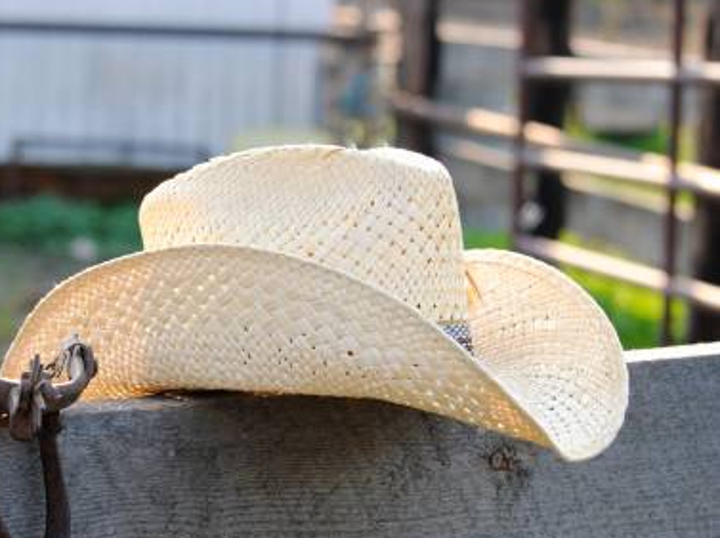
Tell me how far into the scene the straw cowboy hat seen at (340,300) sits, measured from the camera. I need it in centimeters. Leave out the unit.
159.3
